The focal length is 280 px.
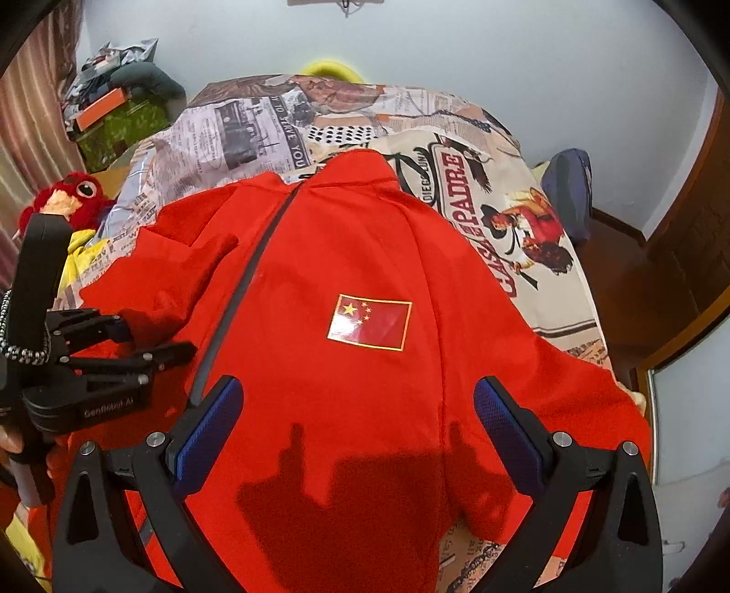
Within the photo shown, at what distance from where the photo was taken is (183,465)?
0.190 feet

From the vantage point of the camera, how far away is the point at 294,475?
152mm

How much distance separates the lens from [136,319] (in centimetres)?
17.6

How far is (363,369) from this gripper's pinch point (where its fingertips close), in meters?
0.063

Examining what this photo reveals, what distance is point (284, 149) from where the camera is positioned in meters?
0.421

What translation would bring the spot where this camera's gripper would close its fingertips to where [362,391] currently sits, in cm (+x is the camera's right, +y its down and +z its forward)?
(0.4, 2.4, 5.4)

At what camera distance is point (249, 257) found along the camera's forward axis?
0.796 ft

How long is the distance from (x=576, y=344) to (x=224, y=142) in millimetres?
589

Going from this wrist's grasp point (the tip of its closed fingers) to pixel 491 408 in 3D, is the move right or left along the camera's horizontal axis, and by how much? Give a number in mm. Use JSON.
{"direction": "right", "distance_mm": 51}

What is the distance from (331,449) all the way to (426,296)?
134 millimetres

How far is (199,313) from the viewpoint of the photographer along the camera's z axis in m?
0.216

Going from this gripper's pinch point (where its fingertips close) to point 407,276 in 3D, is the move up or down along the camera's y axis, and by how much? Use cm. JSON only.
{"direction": "up", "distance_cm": 5.7}

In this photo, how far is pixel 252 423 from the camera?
0.169 metres

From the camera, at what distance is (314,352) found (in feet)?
0.650

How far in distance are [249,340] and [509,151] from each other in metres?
0.532

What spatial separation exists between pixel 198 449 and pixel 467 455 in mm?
165

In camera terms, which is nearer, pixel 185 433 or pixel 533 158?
pixel 185 433

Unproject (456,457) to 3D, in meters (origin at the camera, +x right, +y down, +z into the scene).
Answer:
(0.068, 0.105, 0.159)

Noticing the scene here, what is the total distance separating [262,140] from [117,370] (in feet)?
1.410

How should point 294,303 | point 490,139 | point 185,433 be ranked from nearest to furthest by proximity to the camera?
point 185,433, point 294,303, point 490,139

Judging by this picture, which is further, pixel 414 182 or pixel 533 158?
pixel 533 158

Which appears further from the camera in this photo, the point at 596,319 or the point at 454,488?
the point at 596,319

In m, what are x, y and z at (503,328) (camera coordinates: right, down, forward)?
(0.132, 0.024, 0.225)

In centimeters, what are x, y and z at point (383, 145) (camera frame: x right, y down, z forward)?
(4.2, -23.7, 37.8)

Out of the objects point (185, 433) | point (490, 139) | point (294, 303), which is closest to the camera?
point (185, 433)

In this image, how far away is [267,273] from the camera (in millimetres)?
231

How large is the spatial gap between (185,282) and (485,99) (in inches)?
53.60
